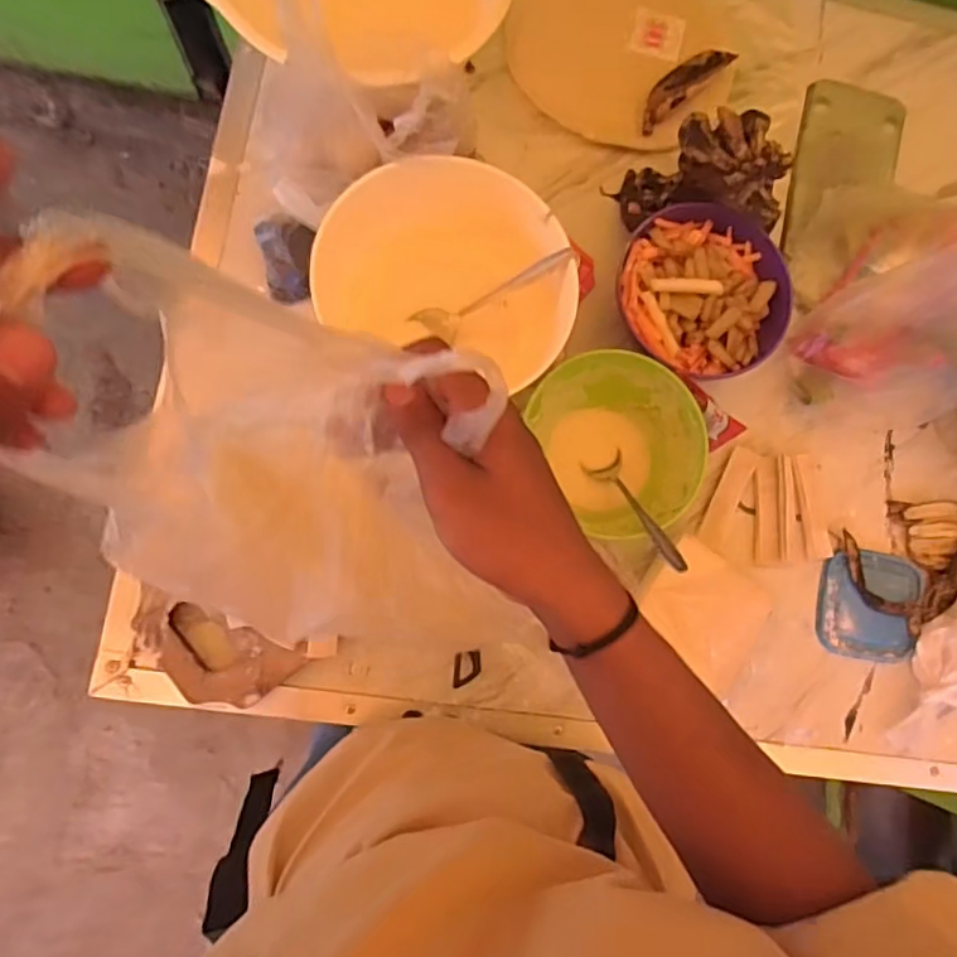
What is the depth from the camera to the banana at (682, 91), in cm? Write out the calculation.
Edges: (641, 132), (733, 52)
Actual size across the view ≈ 11.7 cm
Apparent size = √((733 − 641)² + (132 − 52)²) = 122 px
Focal length ≈ 720 px
Depth = focal length × actual size / apparent size = 720 × 11.7 / 122 = 69.0 cm
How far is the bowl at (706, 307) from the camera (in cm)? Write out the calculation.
Edges: (704, 202), (704, 379)
Actual size across the view ≈ 15.6 cm
Apparent size = 379 − 202 = 177 px
Depth = focal length × actual size / apparent size = 720 × 15.6 / 177 = 63.5 cm
